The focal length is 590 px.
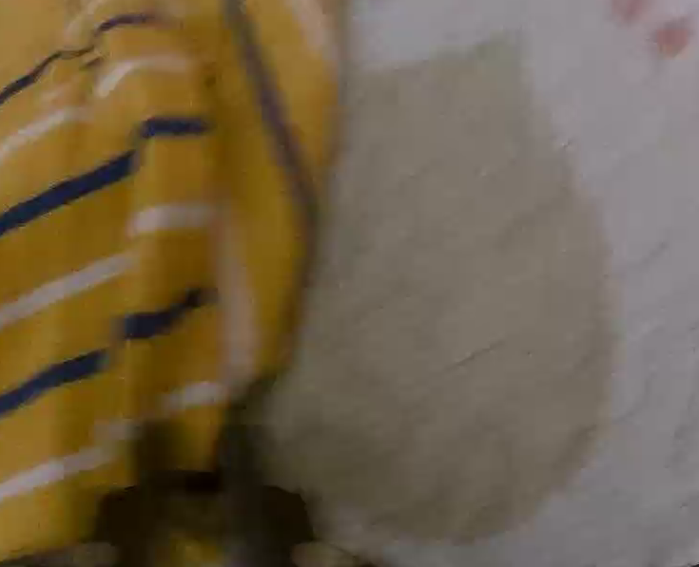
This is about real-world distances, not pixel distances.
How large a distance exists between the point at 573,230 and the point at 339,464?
0.236 feet

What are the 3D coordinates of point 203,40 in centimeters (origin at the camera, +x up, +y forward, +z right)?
(7.8, 17.1, -4.3)

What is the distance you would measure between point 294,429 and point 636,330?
0.261 feet

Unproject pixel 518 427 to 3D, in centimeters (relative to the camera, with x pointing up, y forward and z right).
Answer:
(-2.8, 11.2, 3.5)

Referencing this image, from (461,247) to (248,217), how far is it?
55 mm

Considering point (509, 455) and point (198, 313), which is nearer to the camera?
point (509, 455)

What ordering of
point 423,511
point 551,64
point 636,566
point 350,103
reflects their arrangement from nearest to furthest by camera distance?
point 636,566
point 423,511
point 551,64
point 350,103

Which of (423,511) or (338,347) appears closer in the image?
(423,511)

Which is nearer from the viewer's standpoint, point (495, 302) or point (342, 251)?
point (495, 302)

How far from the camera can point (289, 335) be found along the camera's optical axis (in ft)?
0.463

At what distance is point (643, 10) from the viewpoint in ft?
0.419

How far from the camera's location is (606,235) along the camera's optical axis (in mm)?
117

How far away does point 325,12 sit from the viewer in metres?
0.167

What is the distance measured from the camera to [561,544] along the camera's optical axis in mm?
101

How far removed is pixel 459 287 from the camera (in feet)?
0.419

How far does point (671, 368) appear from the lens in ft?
0.335

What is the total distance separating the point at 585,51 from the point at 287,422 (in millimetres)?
118

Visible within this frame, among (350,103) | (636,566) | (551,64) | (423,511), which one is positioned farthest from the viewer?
(350,103)

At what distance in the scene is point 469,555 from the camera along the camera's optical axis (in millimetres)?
108

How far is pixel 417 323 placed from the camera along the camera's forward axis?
0.129 meters

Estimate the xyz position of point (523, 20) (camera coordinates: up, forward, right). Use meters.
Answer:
(0.069, 0.142, 0.051)

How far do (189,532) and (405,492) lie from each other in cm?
5.2

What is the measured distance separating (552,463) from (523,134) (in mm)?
73
